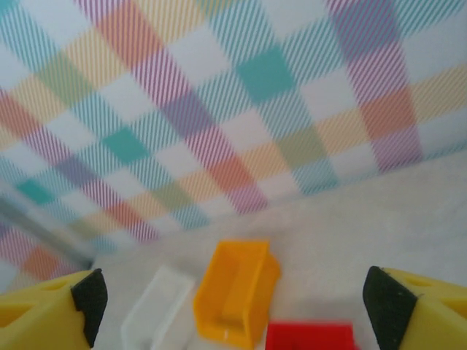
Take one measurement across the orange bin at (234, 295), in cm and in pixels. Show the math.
Physical size ≈ 13.0 cm
Edge pixels: (202, 280), (270, 298)
Size in pixels = √((270 - 202)² + (298 - 280)²) = 70 px
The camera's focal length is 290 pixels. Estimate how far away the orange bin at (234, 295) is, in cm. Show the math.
Distance = focal length · physical size / size in pixels = 290 · 13.0 / 70 = 53.9 cm
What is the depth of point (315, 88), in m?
0.527
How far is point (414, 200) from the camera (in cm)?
51.8
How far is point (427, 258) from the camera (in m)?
0.440
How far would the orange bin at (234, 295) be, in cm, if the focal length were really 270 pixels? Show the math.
Distance = focal length · physical size / size in pixels = 270 · 13.0 / 70 = 50.1 cm
